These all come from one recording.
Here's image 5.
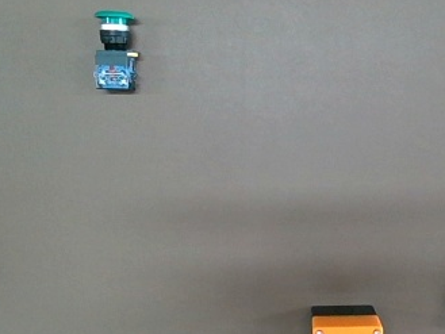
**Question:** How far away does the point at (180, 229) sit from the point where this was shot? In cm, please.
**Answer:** 59.1 cm

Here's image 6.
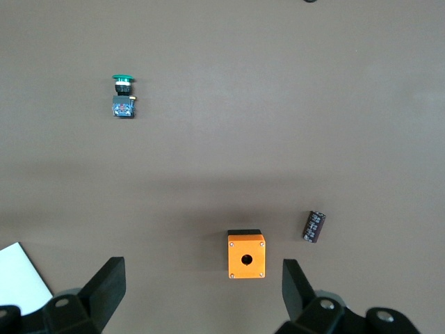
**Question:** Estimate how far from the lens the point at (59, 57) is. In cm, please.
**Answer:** 52.9 cm

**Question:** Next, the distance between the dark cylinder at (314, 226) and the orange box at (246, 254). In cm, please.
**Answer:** 15.2 cm

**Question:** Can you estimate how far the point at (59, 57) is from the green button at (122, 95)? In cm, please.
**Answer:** 15.3 cm

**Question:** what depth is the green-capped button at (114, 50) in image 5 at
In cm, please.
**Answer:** 55.7 cm

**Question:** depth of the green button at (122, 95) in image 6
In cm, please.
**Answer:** 51.7 cm

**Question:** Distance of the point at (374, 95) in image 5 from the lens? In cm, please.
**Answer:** 54.8 cm

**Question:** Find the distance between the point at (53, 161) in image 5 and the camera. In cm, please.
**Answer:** 60.3 cm

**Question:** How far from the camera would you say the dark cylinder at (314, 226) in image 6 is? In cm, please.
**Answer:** 55.8 cm

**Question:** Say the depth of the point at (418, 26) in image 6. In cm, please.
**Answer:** 53.0 cm

